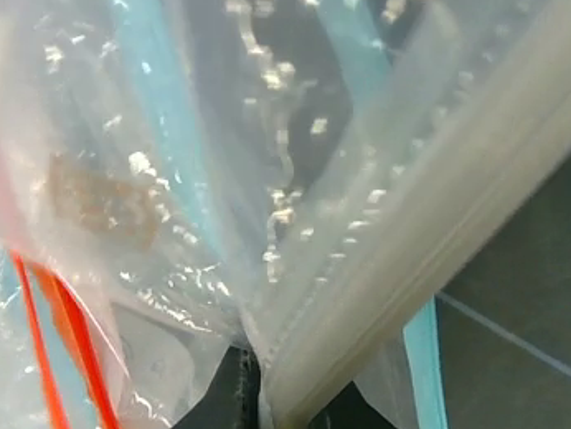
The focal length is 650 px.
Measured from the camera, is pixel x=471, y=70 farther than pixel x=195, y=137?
no
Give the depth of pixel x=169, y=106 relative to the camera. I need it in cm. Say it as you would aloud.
twenty-two centimetres
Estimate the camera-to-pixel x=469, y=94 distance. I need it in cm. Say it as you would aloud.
seventeen centimetres
